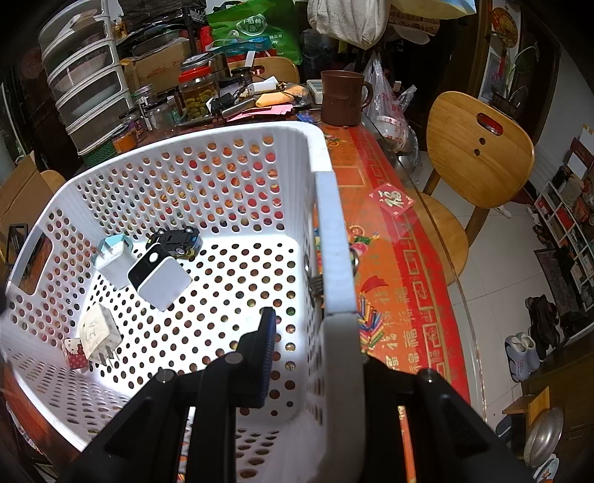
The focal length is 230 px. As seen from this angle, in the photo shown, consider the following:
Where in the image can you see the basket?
[193, 156]

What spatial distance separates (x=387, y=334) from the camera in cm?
18.1

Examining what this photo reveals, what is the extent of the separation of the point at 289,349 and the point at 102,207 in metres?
0.264

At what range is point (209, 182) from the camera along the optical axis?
0.189 meters

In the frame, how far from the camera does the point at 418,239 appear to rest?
0.783ft

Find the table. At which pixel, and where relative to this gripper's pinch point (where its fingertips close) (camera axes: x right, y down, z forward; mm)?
[394, 268], offset (102, -23, 90)

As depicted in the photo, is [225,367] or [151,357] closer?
[225,367]

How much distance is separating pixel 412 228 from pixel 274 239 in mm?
165

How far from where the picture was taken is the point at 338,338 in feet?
0.205

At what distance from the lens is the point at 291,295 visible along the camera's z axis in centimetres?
20.0

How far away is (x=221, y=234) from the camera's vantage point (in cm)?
23.3

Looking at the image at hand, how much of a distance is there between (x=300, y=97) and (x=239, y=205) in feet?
1.359

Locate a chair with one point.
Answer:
(478, 148)

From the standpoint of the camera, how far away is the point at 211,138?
0.507 ft

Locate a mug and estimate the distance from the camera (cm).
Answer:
(343, 98), 36.3 cm

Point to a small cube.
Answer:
(74, 352)

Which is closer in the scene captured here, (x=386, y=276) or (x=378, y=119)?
(x=386, y=276)

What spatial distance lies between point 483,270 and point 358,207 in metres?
1.252

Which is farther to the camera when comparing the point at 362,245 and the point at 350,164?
the point at 350,164

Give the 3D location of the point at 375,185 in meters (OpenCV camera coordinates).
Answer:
(0.113, -0.099, 0.296)

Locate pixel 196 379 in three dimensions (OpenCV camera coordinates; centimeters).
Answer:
(-3.8, 4.8, 7.3)

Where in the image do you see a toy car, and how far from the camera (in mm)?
(178,240), 213 mm

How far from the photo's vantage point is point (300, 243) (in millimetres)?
220
